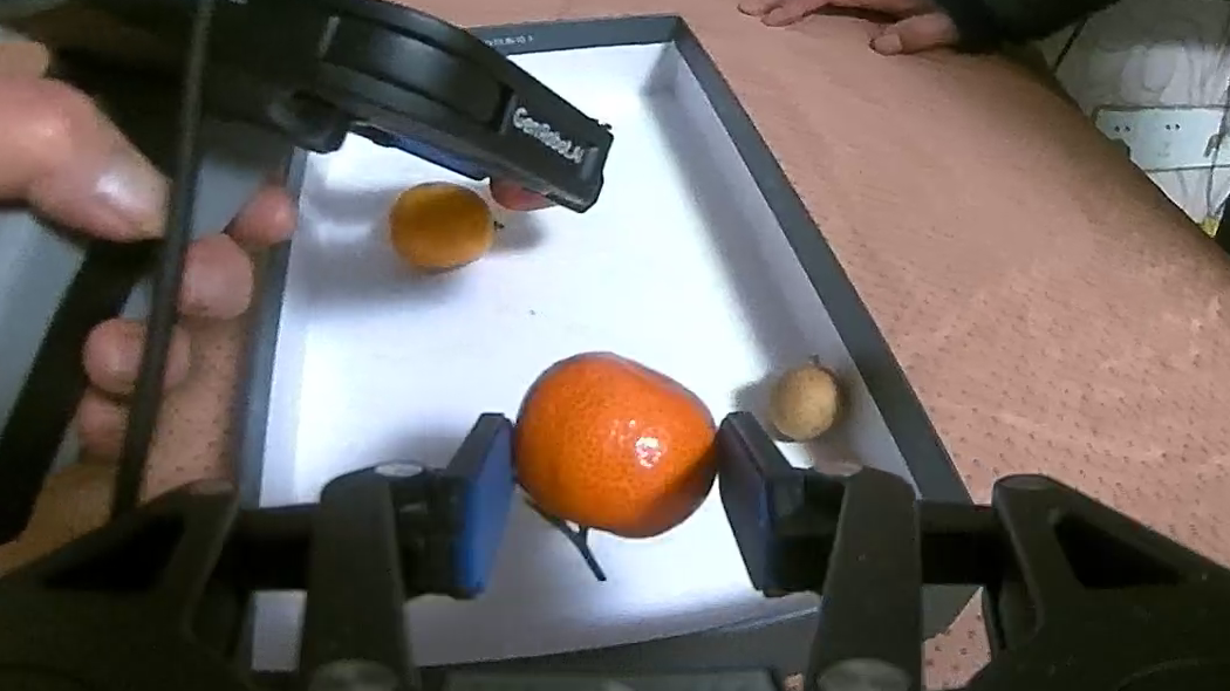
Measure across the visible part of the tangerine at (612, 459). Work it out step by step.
Real size ≈ 2.8 cm
Edges: (596, 528), (635, 362)
Size in pixels = √((635 - 596)² + (528 - 362)²) = 171 px
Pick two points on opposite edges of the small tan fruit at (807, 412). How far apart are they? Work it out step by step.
Real size ≈ 2.2 cm
Edges: (793, 369), (816, 438)
Size in pixels = √((816 - 793)² + (438 - 369)²) = 73 px
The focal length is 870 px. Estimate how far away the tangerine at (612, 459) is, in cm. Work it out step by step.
Depth = focal length · real size / size in pixels = 870 · 2.8 / 171 = 14.2 cm
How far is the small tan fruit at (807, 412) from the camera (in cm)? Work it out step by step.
Depth = focal length · real size / size in pixels = 870 · 2.2 / 73 = 26.2 cm
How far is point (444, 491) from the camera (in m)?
0.101
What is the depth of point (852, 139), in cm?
41.0
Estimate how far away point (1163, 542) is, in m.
0.069
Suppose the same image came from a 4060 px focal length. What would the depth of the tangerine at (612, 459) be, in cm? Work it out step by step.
Depth = focal length · real size / size in pixels = 4060 · 2.8 / 171 = 66.5 cm
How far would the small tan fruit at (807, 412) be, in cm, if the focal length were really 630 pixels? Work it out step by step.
Depth = focal length · real size / size in pixels = 630 · 2.2 / 73 = 19.0 cm
